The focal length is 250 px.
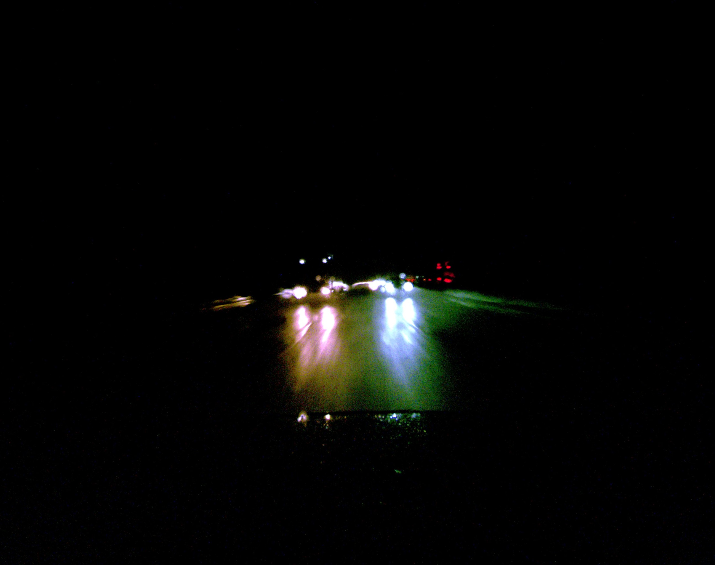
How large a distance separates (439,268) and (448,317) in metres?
53.2

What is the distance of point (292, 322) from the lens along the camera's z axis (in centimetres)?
1099

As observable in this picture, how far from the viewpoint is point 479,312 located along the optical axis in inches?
455

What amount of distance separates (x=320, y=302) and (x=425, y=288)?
11705 millimetres

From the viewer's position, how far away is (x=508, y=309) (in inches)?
446

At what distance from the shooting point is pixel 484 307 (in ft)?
43.5

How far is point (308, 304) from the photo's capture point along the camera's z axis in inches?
799

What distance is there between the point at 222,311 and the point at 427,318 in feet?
31.6

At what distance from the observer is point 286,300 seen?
2314cm

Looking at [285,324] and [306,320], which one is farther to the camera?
[306,320]

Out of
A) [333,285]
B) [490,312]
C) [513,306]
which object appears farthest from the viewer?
[333,285]

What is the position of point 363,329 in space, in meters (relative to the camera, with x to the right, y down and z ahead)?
(0.17, 1.54, 8.74)

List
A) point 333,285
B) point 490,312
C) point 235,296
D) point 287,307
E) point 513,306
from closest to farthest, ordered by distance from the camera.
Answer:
point 513,306 → point 490,312 → point 287,307 → point 235,296 → point 333,285

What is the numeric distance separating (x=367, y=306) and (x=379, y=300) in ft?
16.1

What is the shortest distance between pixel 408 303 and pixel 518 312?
25.8 ft

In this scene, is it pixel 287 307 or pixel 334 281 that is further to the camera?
pixel 334 281

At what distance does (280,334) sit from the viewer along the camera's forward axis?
8.46m

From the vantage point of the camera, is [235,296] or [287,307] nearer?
[287,307]

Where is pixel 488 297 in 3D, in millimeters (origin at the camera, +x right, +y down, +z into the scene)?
(6896, 661, 13401)

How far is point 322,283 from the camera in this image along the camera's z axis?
67.7ft

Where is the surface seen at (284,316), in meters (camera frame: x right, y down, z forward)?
(-3.88, 1.61, 13.12)

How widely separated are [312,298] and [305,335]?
12.8 metres

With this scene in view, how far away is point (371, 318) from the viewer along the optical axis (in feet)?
36.7
